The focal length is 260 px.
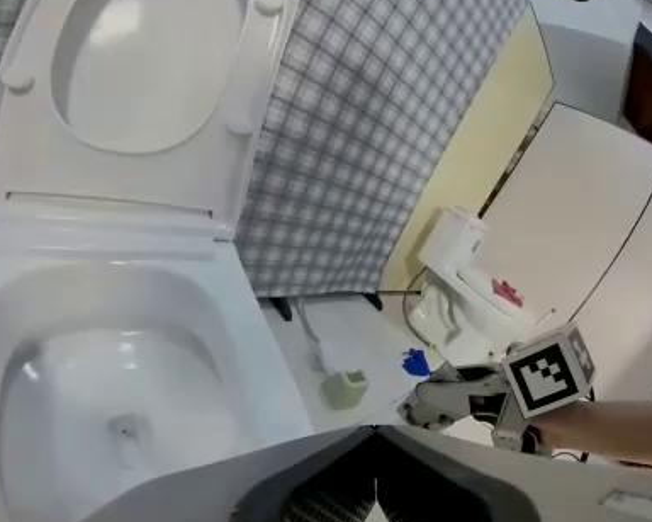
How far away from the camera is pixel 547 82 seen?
3.409 feet

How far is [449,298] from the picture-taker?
1.185 m

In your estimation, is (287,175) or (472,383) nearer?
(472,383)

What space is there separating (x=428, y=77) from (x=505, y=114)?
0.650m

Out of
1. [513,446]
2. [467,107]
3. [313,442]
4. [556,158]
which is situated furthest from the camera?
[556,158]

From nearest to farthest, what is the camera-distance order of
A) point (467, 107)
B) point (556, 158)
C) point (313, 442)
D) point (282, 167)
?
point (313, 442) → point (282, 167) → point (467, 107) → point (556, 158)

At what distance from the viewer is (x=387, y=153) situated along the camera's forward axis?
2.855 feet

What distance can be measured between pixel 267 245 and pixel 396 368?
683mm

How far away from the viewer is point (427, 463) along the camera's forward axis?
61mm

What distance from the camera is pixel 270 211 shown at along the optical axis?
78.1cm

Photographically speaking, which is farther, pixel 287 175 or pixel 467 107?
pixel 467 107

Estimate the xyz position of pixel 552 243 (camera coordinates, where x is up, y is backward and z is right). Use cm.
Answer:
(13.6, -119.7, 135.2)

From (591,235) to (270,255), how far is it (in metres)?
1.715

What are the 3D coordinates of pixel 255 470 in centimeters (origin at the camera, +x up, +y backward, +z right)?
(-6.5, -6.5, -2.4)

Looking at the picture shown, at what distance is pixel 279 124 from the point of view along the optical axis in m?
0.639

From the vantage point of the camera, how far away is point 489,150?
1158mm

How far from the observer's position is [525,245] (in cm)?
132.4

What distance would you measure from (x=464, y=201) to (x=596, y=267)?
2.926ft

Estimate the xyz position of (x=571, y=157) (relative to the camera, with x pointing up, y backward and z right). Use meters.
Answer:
(0.697, -1.121, 1.477)

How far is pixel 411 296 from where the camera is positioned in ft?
4.914

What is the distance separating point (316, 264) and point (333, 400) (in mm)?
513

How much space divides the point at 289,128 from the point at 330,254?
50.0cm

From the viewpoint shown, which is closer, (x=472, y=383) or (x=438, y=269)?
(x=472, y=383)
